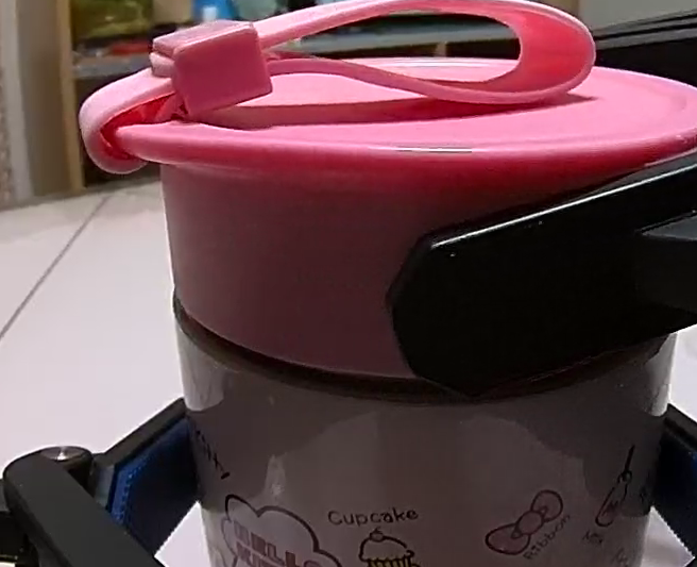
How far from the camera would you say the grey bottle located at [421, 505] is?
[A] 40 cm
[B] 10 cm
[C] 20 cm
[B]
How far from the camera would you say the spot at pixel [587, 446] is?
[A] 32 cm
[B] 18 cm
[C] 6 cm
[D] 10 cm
[D]
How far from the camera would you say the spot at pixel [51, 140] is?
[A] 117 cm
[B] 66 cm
[A]
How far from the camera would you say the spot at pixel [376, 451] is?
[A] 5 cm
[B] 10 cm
[B]
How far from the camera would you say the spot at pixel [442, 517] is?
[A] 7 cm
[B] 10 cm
[B]
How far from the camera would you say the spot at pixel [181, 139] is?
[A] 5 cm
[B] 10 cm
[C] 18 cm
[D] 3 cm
[B]
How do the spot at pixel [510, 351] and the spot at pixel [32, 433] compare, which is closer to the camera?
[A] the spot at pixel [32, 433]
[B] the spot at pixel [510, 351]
[B]
